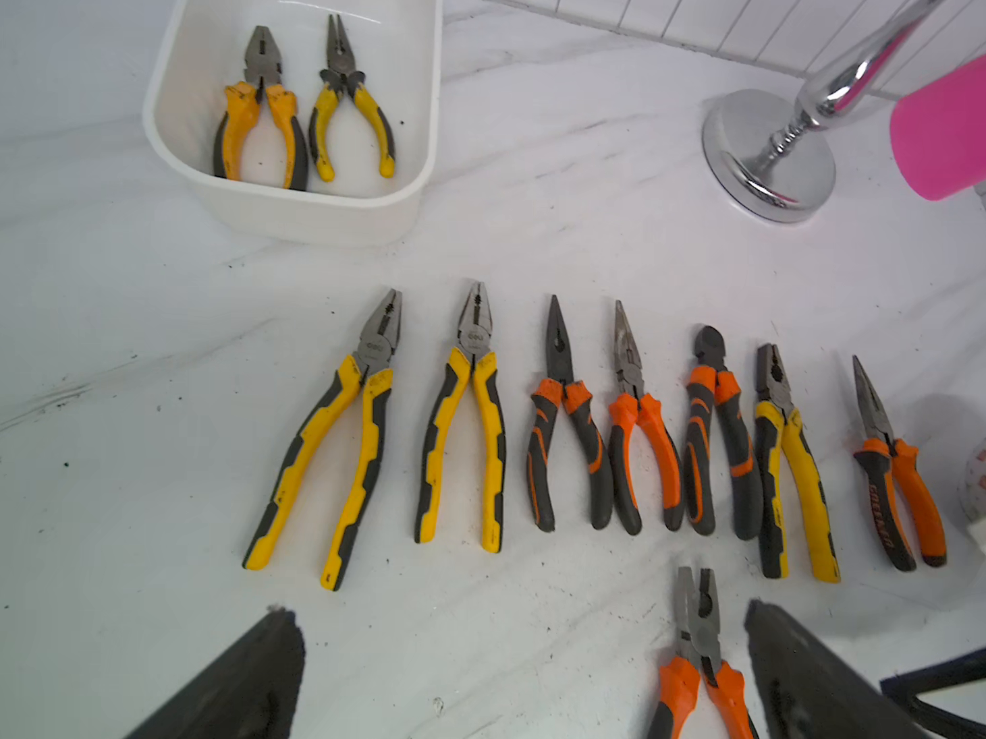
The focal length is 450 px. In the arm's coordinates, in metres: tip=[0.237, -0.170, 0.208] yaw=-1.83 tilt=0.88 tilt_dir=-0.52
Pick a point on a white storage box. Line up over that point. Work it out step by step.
White storage box: at (362, 210)
Where the gripper would land: (416, 581)
Error right in the picture ≈ -0.052 m
Error up in the picture ≈ 0.197 m
Picture right, in the arm's axes = (cos(yaw), sin(yaw)) = (cos(-1.83), sin(-1.83)) = (-0.256, -0.967)
Picture up, in the arm's axes = (-sin(yaw), cos(yaw)) = (0.967, -0.256)
Move = error right × picture right + error up × picture up = -0.052 × (-0.256, -0.967) + 0.197 × (0.967, -0.256) = (0.204, 0.000) m
Target = tip + move = (0.237, -0.170) + (0.204, 0.000) = (0.441, -0.170) m
Length of the move = √(0.204² + 0.000²) = 0.204 m
Lined up to begin with (within 0.02 m)? 0.204 ≥ 0.02, so no
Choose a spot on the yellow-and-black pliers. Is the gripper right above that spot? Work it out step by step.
Yellow-and-black pliers: at (343, 78)
Where the gripper would land: (416, 581)
Error right in the picture ≈ -0.083 m
Error up in the picture ≈ 0.349 m
Picture right, in the arm's axes = (cos(yaw), sin(yaw)) = (cos(-1.83), sin(-1.83)) = (-0.256, -0.967)
Picture up, in the arm's axes = (-sin(yaw), cos(yaw)) = (0.967, -0.256)
Move = error right × picture right + error up × picture up = -0.083 × (-0.256, -0.967) + 0.349 × (0.967, -0.256) = (0.359, -0.009) m
Target = tip + move = (0.237, -0.170) + (0.359, -0.009) = (0.596, -0.179) m
Length of the move = √(0.359² + (-0.009)²) = 0.359 m
Lined up (within 0.02 m)? 0.359 ≥ 0.02, so no
